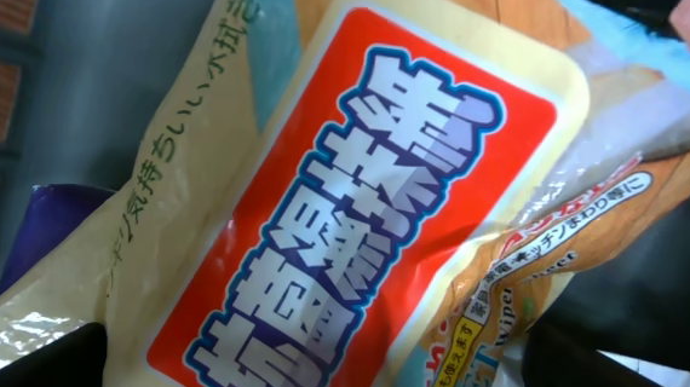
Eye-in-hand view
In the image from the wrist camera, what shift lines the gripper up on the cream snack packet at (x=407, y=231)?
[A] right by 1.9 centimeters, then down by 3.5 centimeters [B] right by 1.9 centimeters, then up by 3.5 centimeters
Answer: [B]
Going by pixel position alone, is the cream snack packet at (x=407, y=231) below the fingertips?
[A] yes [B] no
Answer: [B]
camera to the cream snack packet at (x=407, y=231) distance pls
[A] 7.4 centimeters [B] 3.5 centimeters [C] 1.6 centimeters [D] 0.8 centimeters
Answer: [A]
